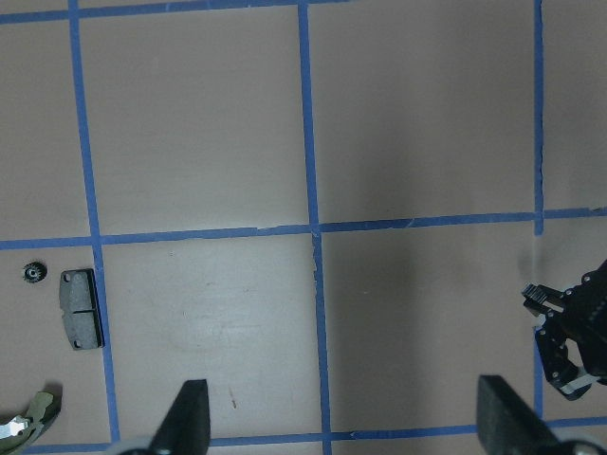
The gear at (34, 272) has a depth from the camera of 48.2 centimeters.
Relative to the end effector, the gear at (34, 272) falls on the left.
